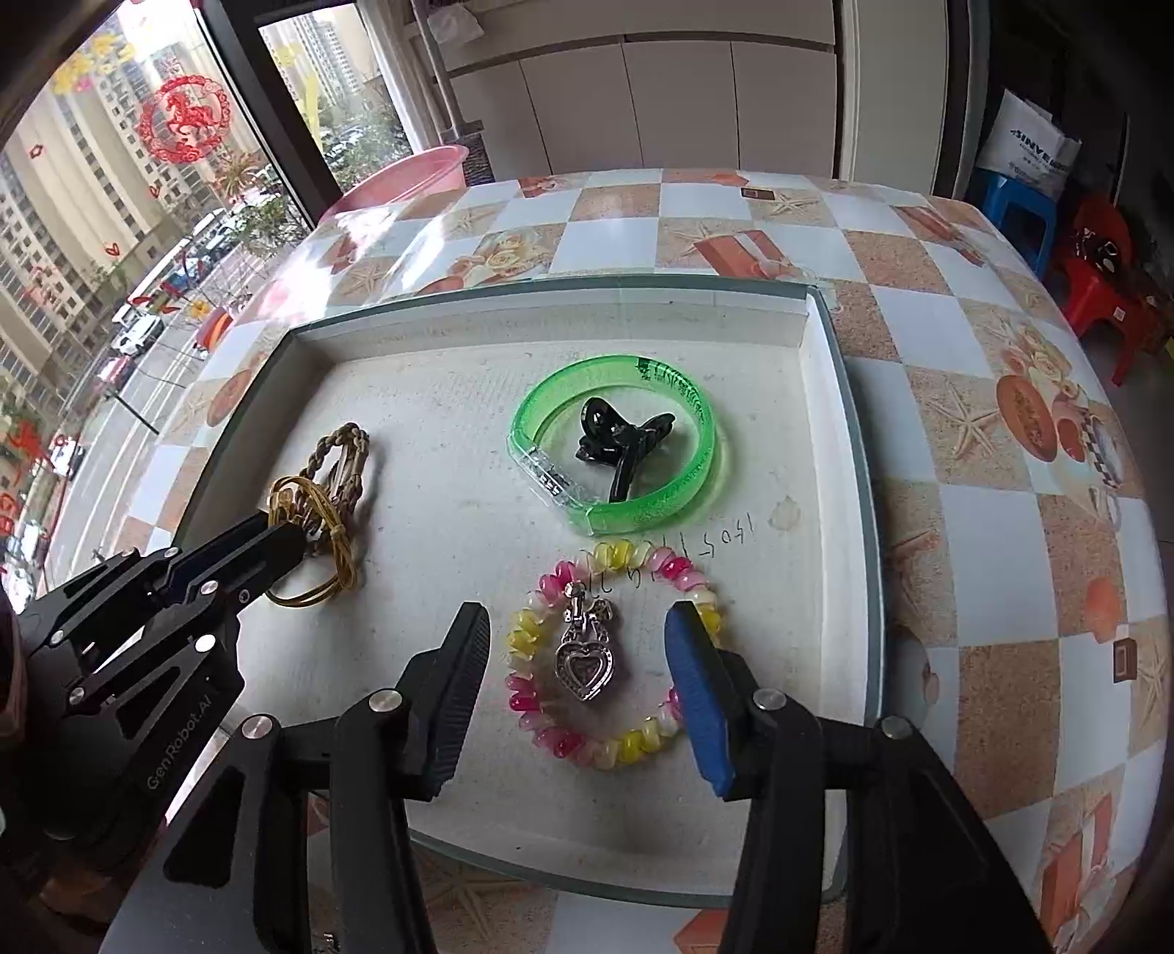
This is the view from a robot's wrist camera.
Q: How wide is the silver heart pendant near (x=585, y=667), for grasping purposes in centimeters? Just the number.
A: 1.8
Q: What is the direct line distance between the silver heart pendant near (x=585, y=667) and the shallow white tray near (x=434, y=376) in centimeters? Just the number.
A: 16.1
